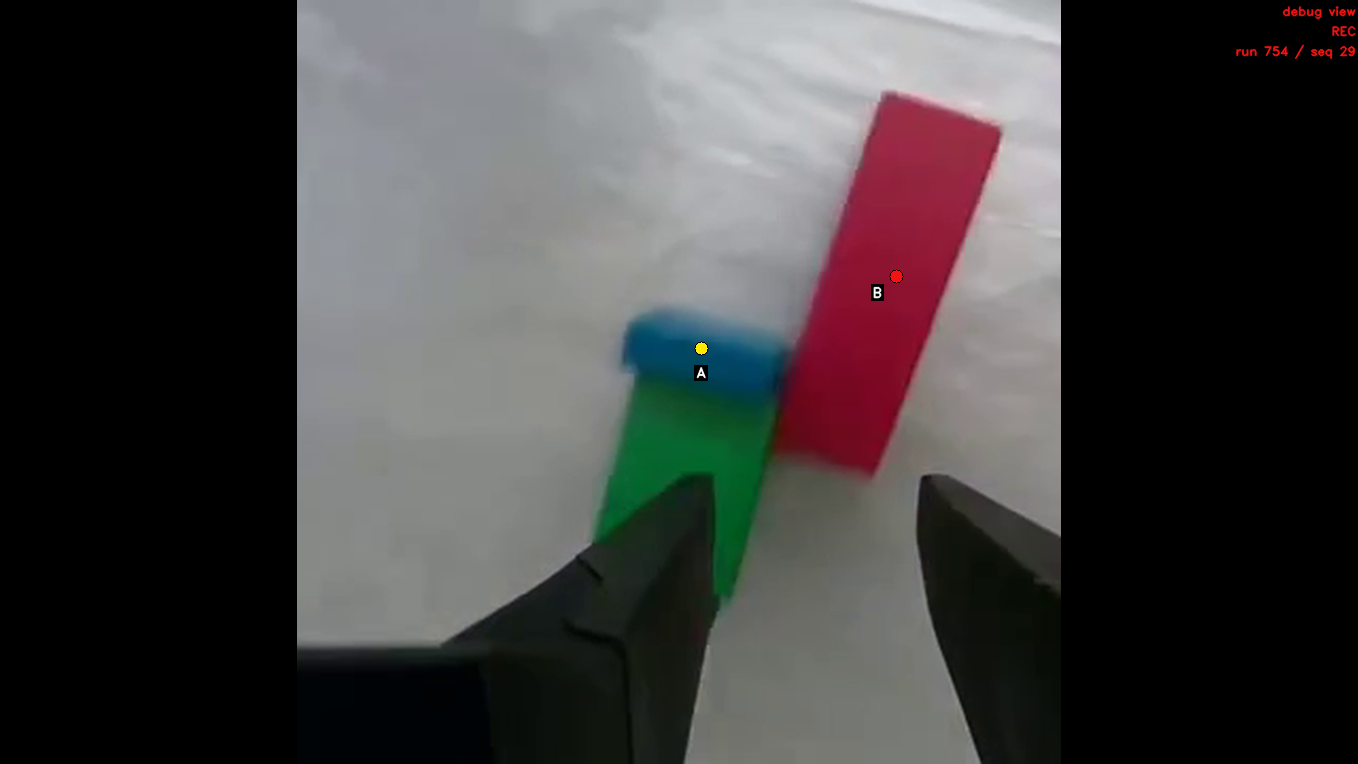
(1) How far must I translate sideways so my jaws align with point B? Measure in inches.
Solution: 0.6 in to the right
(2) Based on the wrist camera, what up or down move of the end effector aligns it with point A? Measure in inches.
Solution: 0.6 in up
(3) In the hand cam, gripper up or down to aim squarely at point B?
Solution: Up
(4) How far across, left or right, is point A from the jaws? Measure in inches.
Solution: 0.9 in to the left
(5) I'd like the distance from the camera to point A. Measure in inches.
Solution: About 5.2 in
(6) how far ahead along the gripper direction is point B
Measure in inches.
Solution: About 1.6 in
